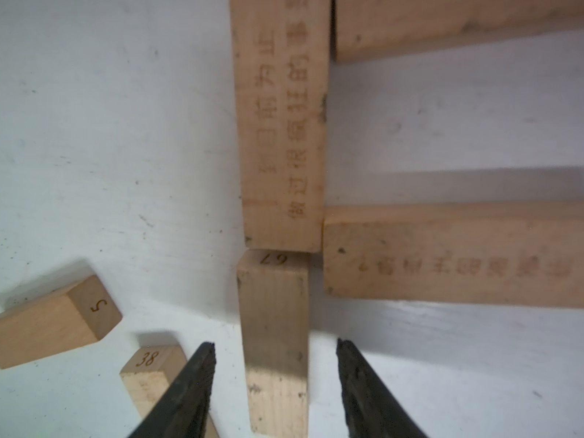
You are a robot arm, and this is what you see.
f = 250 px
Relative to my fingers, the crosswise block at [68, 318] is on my left.
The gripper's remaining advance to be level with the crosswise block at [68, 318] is 13 millimetres.
